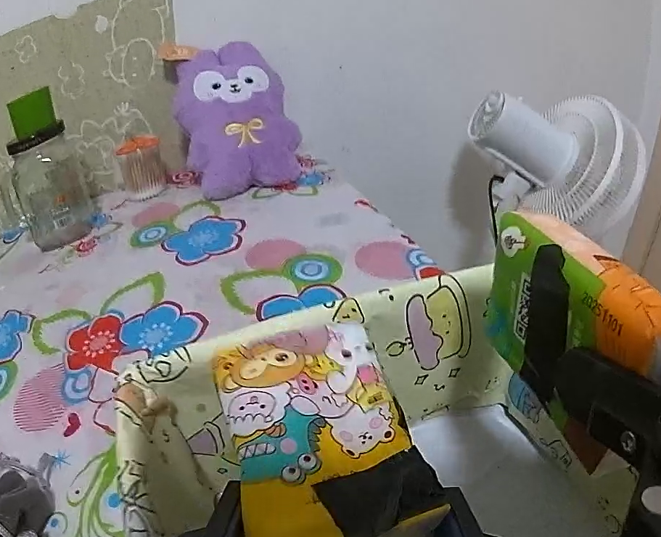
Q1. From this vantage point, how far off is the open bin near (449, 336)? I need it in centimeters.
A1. 19 cm.

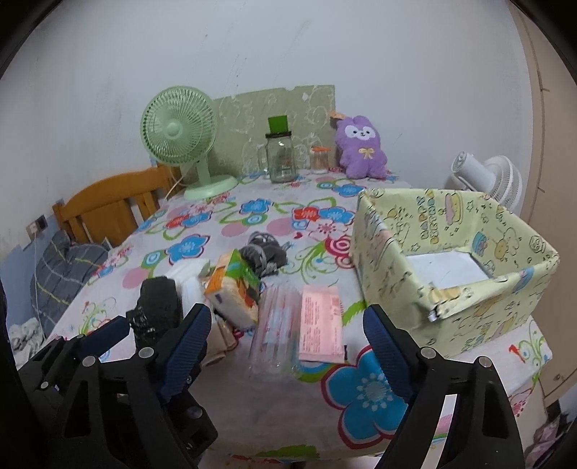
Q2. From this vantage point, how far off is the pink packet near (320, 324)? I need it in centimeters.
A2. 19 cm.

